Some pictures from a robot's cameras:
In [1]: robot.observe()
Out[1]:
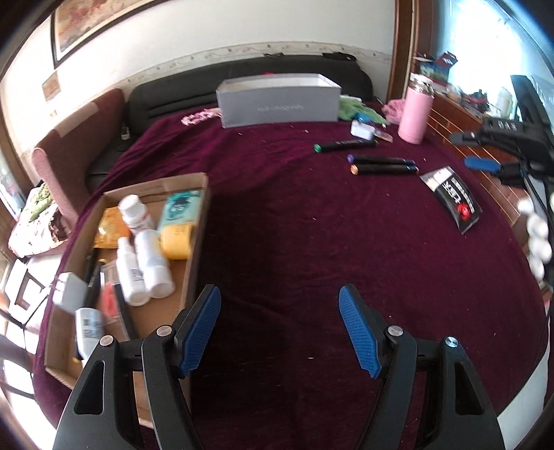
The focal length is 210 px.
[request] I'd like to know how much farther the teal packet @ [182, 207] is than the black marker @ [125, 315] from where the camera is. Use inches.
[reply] about 3.7 in
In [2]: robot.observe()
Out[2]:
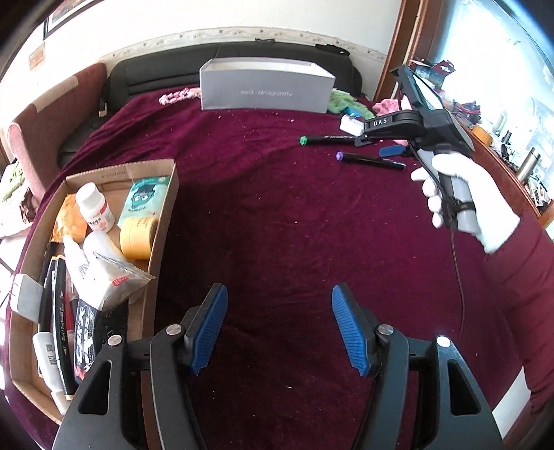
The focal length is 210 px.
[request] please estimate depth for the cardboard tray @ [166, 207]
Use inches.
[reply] about 7.5 in
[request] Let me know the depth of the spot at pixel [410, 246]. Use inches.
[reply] about 9.2 in
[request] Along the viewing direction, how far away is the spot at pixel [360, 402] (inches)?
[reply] about 5.0 in
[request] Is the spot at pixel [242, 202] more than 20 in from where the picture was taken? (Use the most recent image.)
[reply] nope
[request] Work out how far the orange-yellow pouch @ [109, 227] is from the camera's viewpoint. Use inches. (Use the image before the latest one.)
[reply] about 8.8 in
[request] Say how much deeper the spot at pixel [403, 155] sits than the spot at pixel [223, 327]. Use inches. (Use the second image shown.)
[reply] about 4.8 in
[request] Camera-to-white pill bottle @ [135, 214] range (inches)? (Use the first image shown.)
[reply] about 8.5 in
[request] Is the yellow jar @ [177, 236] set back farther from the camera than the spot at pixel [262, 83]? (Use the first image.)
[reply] nope
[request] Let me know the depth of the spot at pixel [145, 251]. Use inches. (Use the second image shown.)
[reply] about 6.1 in
